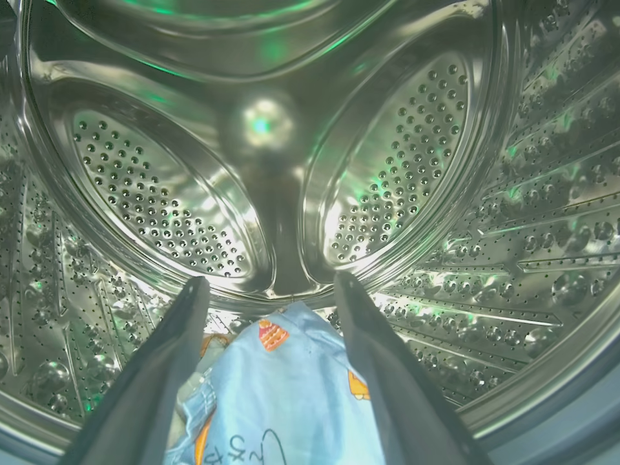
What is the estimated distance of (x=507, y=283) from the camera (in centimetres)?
29.3

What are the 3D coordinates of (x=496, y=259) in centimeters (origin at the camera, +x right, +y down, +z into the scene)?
(17.4, 2.6, 31.0)

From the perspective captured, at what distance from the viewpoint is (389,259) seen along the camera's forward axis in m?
0.412

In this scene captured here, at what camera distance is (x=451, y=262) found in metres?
0.354

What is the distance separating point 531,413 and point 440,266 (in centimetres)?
21.4

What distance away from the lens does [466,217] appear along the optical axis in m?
0.347

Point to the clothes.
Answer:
(288,387)

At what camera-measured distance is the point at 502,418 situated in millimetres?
166

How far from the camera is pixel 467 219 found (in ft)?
1.139

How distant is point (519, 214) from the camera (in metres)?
0.295

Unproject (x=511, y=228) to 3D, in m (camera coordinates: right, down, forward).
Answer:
(0.183, -0.003, 0.301)

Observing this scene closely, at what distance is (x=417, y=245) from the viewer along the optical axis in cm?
38.8
